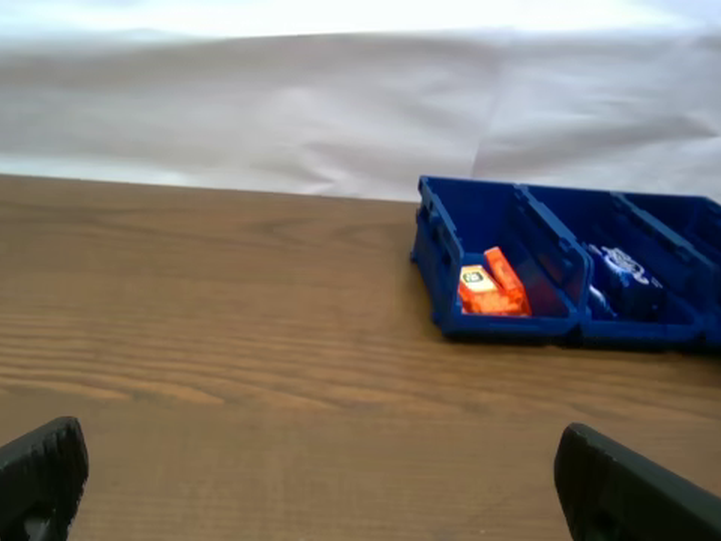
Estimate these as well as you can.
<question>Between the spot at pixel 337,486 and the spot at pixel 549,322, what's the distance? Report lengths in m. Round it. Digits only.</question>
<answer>0.21</answer>
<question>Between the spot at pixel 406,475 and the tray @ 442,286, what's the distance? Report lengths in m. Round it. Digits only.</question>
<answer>0.17</answer>
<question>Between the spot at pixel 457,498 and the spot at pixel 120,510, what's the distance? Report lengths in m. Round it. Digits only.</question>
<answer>0.19</answer>
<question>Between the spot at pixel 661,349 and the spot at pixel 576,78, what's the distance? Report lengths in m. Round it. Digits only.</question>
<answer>0.31</answer>
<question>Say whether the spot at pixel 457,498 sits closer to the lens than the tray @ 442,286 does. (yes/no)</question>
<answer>yes</answer>
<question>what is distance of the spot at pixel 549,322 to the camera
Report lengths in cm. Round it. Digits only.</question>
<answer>39</answer>
